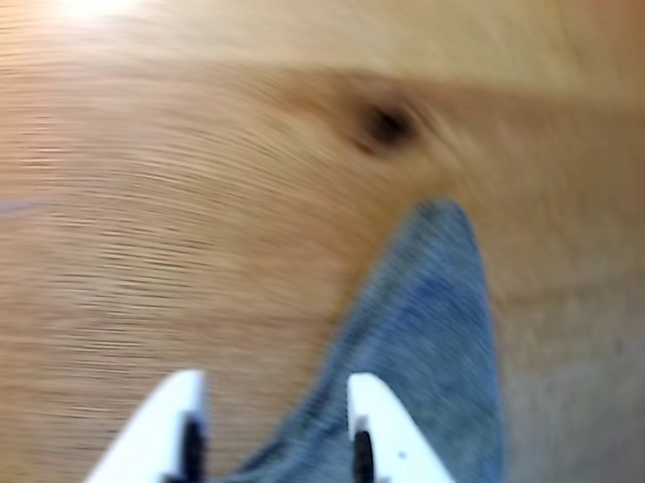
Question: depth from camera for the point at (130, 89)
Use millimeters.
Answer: 168 millimeters

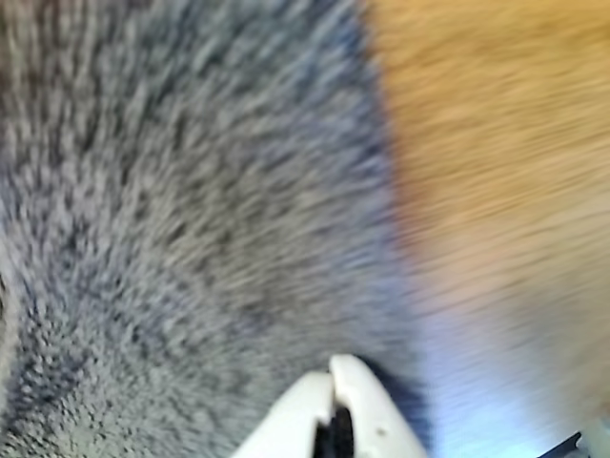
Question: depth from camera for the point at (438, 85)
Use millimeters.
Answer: 73 millimeters

